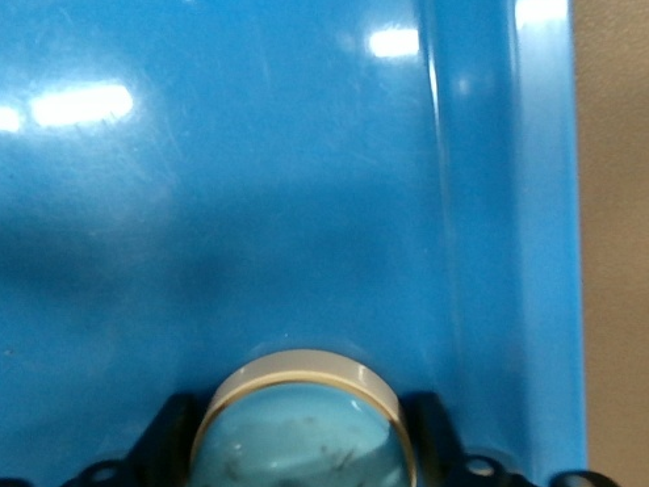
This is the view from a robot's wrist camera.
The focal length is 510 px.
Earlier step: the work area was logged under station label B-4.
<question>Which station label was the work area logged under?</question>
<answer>The work area was logged under station label B-4.</answer>
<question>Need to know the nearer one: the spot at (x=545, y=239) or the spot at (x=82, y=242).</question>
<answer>That would be the spot at (x=545, y=239).</answer>
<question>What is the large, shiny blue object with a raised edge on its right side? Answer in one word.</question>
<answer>Tray</answer>
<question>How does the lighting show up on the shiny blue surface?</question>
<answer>Overhead lights leave bright white reflections on it.</answer>
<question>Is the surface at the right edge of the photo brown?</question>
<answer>Yes, it's brown.</answer>
